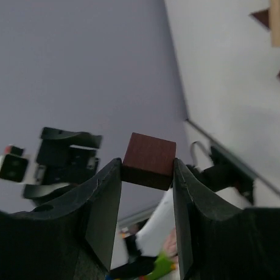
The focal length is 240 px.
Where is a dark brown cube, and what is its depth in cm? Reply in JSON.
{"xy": [150, 160], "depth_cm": 14.3}
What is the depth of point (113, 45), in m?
0.71
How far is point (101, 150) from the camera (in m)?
0.81
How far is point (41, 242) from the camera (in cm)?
5.1
